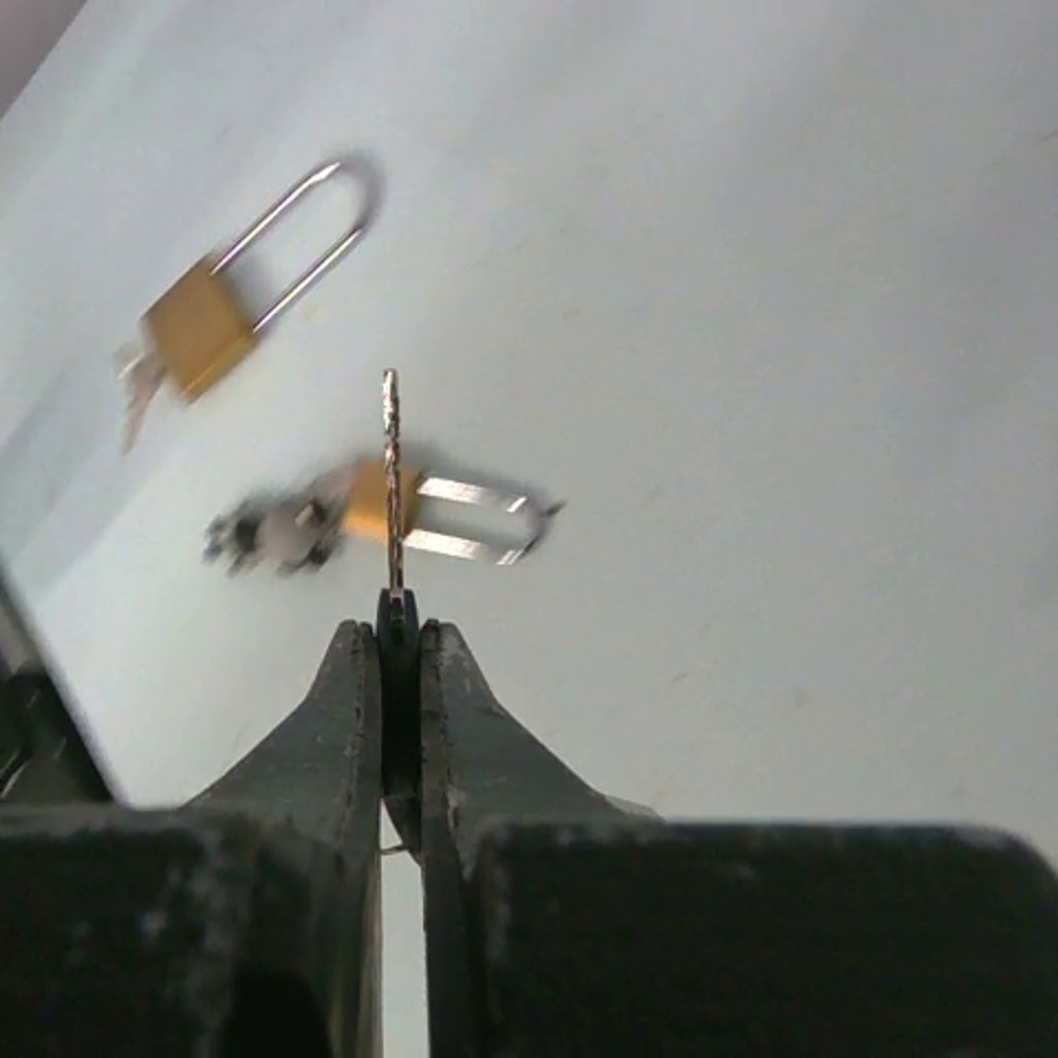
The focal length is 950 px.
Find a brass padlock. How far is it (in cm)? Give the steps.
Position in the image: (203, 329)
Opposite edges: (127, 402), (364, 165)
Apparent span = √((364 - 127)² + (402 - 165)²) = 335 px
Actual span ≈ 16.1 cm
Depth = focal length · actual span / apparent span = 950 · 16.1 / 335 = 45.7 cm
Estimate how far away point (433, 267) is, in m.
0.394
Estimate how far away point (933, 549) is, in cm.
28.3
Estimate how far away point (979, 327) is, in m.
0.289
